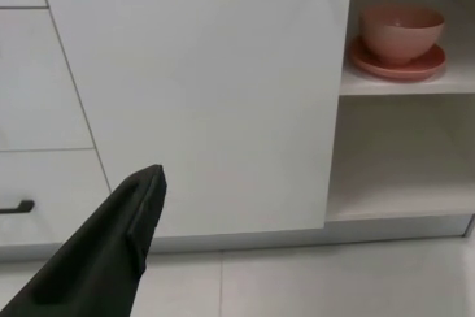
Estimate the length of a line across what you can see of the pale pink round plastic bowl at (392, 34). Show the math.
Real span ≈ 12.6 cm
Opposite edges: (361, 34), (440, 34)
Apparent span = 440 - 361 = 79 px
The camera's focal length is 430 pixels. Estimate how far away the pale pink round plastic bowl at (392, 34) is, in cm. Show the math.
Depth = focal length * real span / apparent span = 430 * 12.6 / 79 = 68.6 cm
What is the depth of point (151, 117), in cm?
63.8
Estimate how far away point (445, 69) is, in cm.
72.9
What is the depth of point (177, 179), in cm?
71.4
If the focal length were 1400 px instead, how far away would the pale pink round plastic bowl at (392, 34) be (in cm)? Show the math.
Depth = focal length * real span / apparent span = 1400 * 12.6 / 79 = 223.3 cm
